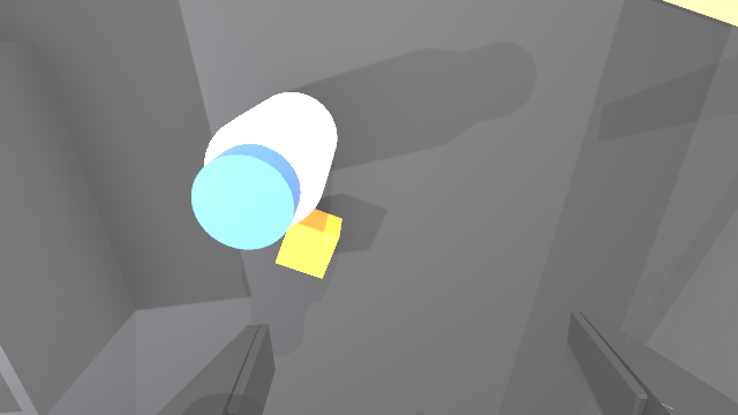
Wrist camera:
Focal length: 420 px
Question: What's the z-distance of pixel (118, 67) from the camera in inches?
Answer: 7.6

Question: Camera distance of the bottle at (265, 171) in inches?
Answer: 4.7

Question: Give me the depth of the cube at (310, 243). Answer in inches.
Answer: 7.9

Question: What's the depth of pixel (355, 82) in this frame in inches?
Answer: 7.7

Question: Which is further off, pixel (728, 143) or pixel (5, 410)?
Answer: pixel (728, 143)

